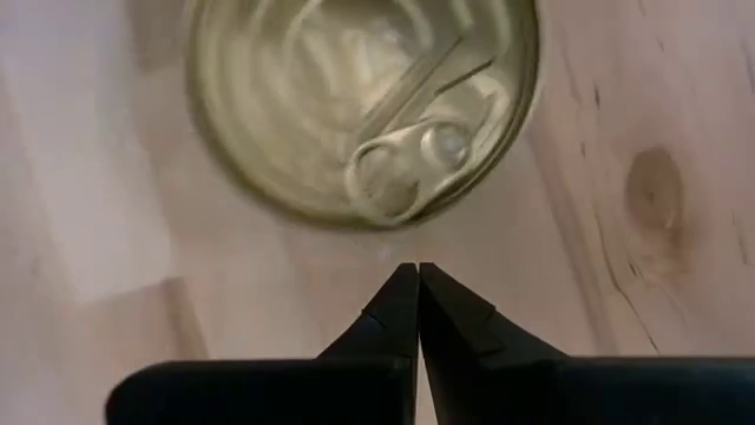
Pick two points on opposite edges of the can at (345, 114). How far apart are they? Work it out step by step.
Real size ~ 11.1 cm
Opposite edges: (192, 114), (531, 114)
Size in the image = 531 - 192 = 339 px
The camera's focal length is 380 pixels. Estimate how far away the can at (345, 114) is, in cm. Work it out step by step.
Distance from the camera = focal length * real size / size in the image = 380 * 11.1 / 339 = 12.4 cm
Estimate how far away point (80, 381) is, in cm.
13.9
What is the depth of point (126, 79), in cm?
13.1
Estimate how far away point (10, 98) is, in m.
0.14
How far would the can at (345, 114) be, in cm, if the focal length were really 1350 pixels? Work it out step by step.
Distance from the camera = focal length * real size / size in the image = 1350 * 11.1 / 339 = 44.2 cm
